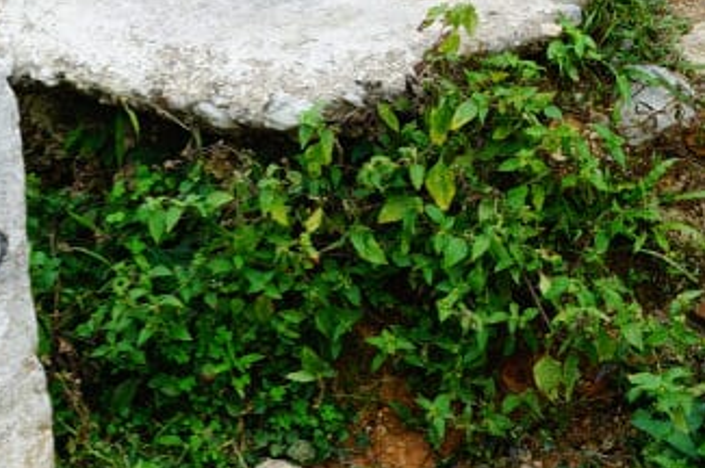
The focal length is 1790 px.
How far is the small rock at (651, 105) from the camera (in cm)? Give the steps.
Edges: (648, 64), (648, 143)
True span ≈ 14.3 cm
Span in the image = 143 − 64 = 79 px
Distance from the camera = focal length × true span / span in the image = 1790 × 14.3 / 79 = 324.0 cm
